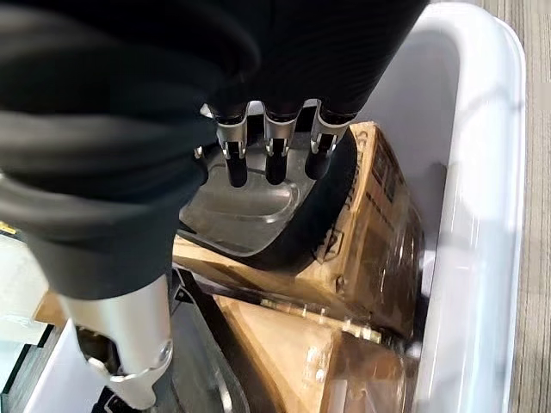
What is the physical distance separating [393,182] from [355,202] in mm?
75

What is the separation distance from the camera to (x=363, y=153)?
8.36 inches

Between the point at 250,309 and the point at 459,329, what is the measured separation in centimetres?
19.9

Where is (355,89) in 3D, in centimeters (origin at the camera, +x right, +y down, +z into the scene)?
(2.8, -3.9, 8.1)

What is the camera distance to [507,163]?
0.127m

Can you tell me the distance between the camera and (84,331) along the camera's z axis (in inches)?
2.74

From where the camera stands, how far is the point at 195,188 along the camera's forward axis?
0.213ft

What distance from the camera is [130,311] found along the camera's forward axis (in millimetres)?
68

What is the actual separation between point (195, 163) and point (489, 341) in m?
0.125

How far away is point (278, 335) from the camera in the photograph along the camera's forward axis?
0.240 m

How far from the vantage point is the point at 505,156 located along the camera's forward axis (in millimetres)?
129

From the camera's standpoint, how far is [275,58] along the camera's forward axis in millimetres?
67

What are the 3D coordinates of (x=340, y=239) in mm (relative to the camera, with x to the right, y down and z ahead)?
(56, 14, 196)

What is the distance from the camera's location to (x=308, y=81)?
76 millimetres

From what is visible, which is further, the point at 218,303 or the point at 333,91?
the point at 218,303

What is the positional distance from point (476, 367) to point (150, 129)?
0.437 ft

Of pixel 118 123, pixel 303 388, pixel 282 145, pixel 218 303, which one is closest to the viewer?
pixel 118 123

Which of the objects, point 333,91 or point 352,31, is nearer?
point 352,31

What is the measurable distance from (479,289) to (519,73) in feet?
0.416

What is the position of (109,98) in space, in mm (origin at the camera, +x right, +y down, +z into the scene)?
(-25, -20, 44)

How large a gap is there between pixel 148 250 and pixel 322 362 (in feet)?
0.617

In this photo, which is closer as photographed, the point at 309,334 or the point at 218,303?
the point at 309,334

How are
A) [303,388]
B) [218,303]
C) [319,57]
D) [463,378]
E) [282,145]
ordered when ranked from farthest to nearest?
[218,303] > [303,388] > [282,145] > [463,378] > [319,57]
